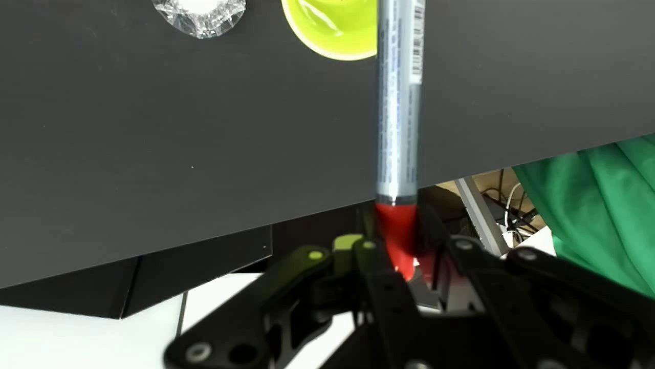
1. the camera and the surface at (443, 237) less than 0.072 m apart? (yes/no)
No.
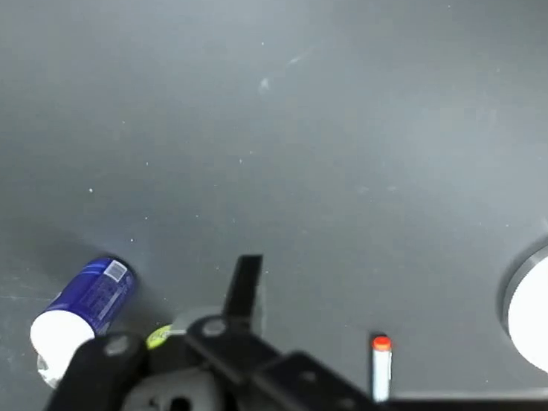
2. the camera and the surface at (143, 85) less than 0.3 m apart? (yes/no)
No.
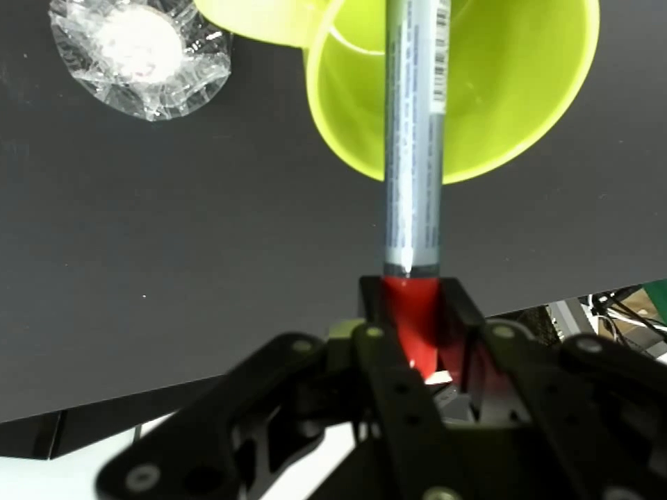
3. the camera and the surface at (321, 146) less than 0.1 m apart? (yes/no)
No.
